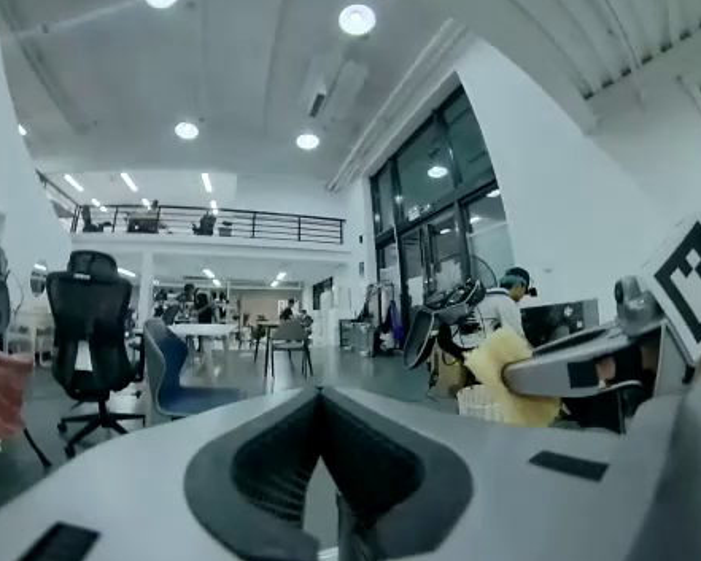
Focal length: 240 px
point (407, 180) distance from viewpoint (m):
4.35
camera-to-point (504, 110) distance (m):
2.18
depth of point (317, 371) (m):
3.17
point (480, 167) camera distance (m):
2.98
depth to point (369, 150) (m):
4.62
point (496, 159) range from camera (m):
2.40
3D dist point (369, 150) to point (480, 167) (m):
2.45
